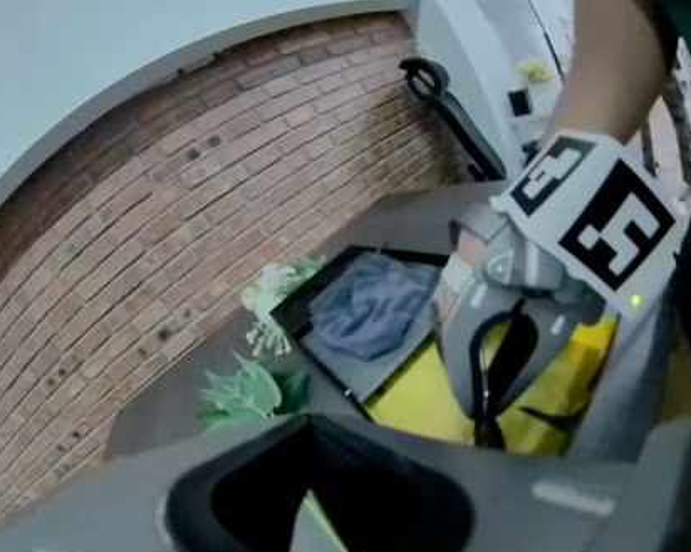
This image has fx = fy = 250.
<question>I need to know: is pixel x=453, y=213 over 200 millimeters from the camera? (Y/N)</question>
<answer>Y</answer>
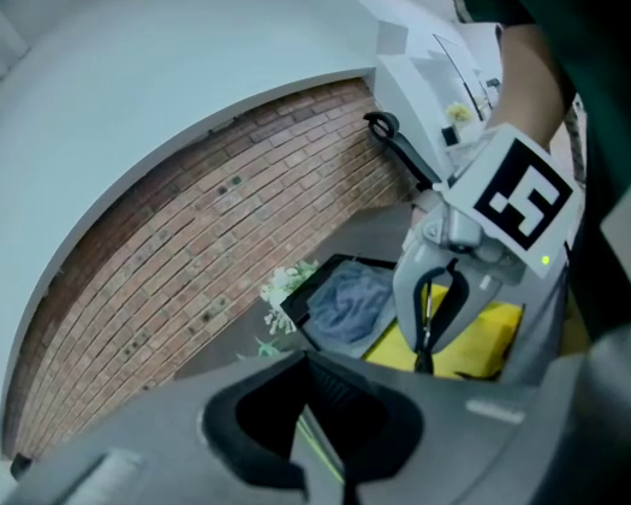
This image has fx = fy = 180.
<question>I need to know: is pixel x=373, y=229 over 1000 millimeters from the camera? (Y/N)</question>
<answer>N</answer>
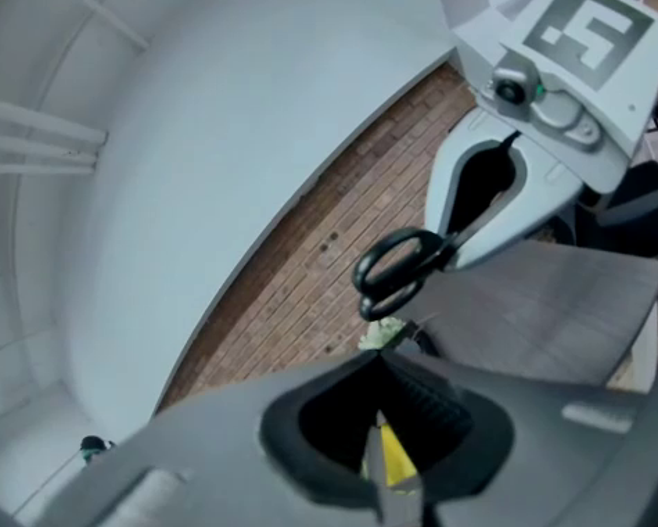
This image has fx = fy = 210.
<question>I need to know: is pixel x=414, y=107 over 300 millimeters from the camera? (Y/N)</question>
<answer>Y</answer>
